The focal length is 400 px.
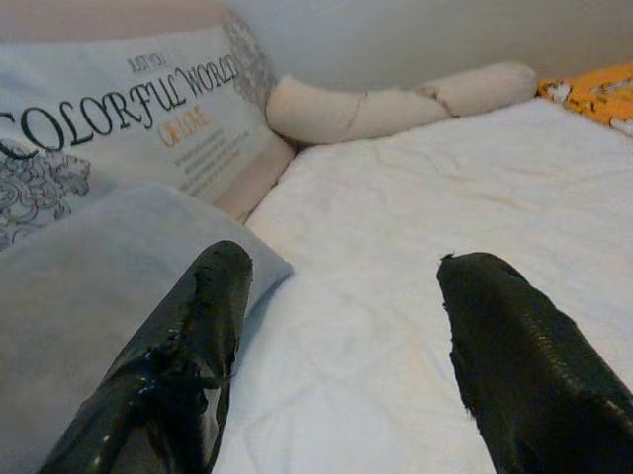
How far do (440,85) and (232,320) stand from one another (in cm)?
117.5

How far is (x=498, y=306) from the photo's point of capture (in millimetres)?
75

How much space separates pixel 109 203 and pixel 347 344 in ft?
0.893

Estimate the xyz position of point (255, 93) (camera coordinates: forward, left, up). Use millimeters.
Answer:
(1065, 161, 378)

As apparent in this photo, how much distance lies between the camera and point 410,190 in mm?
715

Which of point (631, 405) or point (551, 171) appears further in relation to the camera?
point (551, 171)

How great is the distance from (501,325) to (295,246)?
1.828 ft

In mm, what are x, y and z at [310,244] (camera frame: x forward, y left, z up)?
(620, 9, -15)

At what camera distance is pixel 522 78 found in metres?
1.052

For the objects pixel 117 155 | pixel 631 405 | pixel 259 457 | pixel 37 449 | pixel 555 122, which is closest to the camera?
pixel 631 405

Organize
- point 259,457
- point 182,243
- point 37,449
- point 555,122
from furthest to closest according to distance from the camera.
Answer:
point 555,122 → point 182,243 → point 259,457 → point 37,449

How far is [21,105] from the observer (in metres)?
0.453

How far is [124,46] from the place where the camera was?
25.52 inches

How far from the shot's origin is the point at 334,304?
1.518 feet

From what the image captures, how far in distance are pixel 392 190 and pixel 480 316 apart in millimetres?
672

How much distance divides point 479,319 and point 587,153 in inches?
29.11

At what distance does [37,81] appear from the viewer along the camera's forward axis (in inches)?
18.98

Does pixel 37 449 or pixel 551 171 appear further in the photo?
pixel 551 171

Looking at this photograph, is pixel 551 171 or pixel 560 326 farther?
pixel 551 171

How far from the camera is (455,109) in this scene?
1.069m

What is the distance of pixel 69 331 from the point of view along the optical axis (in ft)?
0.907

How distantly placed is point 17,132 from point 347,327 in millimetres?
418

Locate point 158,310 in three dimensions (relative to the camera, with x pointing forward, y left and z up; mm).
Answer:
(70, 27, -13)
